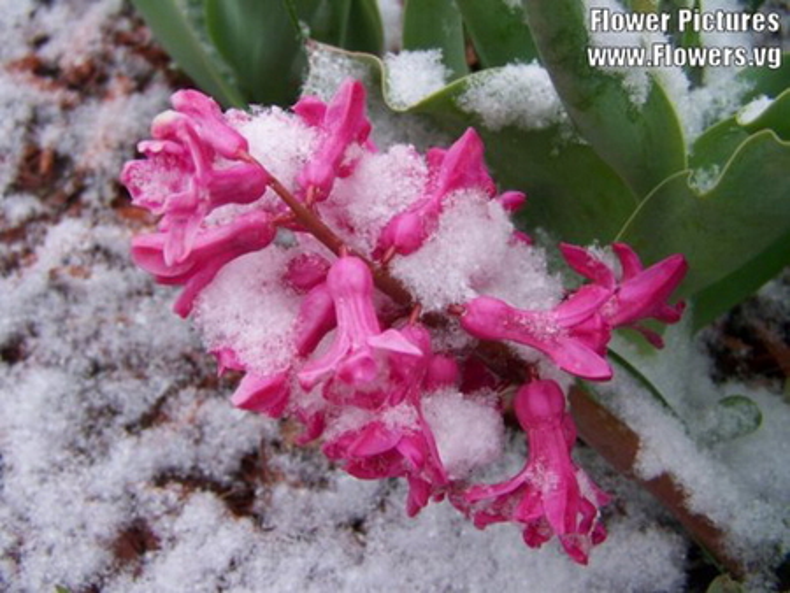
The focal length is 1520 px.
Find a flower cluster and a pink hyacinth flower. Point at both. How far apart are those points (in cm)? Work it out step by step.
Flower cluster: pixel (385, 302), depth ~ 26.9 cm
Pink hyacinth flower: pixel (545, 481), depth ~ 26.5 cm
Difference across the image ~ 4.2 cm
Depth difference = 26.9 - 26.5 = 0.4 cm
Distance = sqrt(difference across the image**2 + depth difference**2) = sqrt(4.2**2 + 0.4**2) = 4.2 cm
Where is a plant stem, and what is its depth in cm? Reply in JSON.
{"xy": [580, 404], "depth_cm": 30.1}
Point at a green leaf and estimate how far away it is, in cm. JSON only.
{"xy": [529, 162], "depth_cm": 29.6}
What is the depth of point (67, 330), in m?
0.357
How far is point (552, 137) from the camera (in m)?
0.289
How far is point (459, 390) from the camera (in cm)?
27.6
